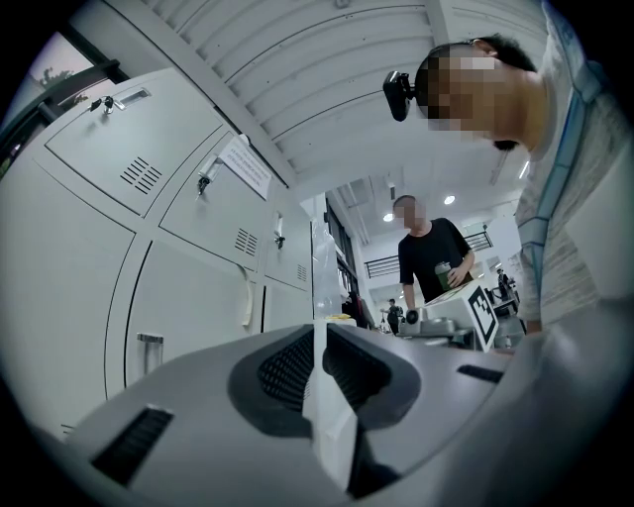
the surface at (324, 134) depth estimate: 1.28 m
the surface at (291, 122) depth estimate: 1.16 m
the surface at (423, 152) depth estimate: 1.21 m
